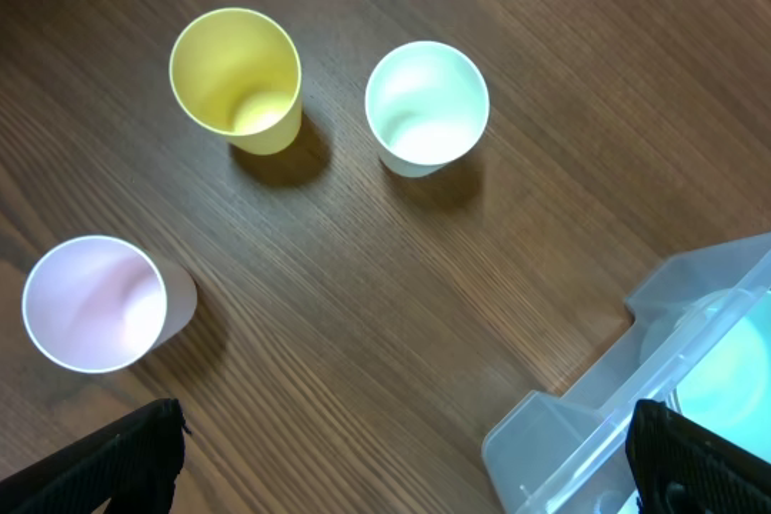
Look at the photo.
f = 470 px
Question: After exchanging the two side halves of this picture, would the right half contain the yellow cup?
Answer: Yes

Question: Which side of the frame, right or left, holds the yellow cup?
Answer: Left

